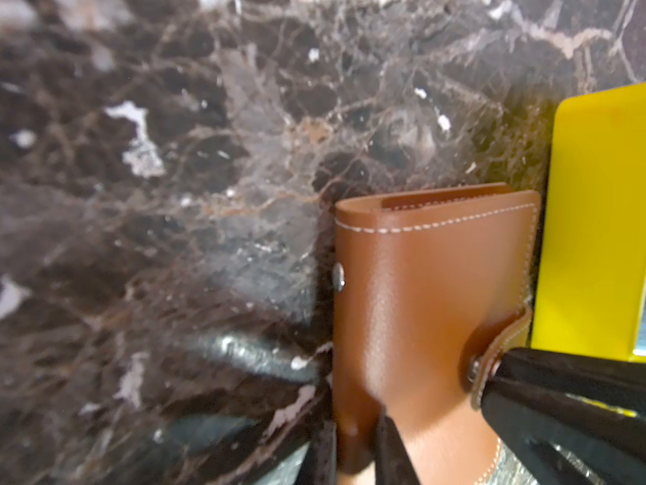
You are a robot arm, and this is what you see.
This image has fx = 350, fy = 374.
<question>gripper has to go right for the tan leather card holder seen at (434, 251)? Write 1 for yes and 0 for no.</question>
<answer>1</answer>
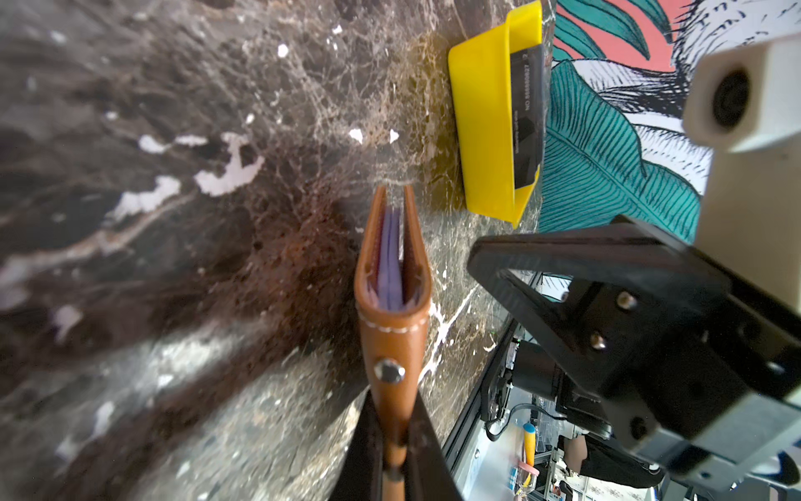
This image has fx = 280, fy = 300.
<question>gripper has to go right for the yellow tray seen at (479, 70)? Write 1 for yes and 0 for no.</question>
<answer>1</answer>
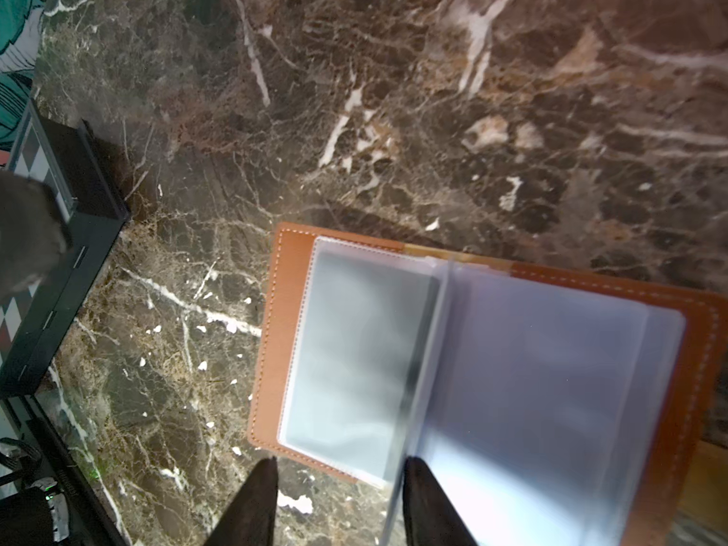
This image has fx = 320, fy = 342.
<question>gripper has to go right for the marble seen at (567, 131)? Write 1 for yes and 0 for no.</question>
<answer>1</answer>
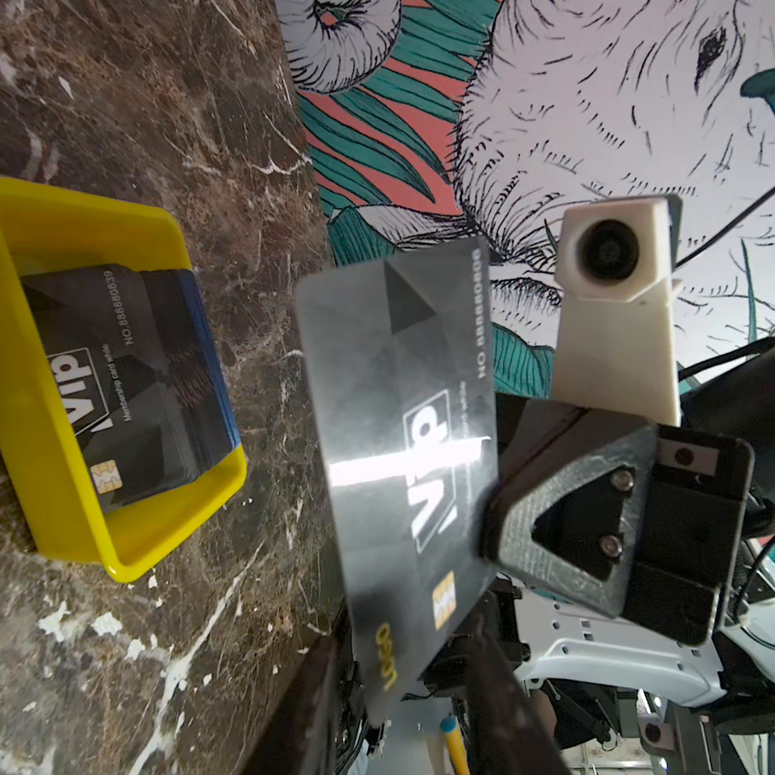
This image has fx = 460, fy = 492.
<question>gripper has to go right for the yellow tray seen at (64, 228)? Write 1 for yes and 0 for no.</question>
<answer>0</answer>
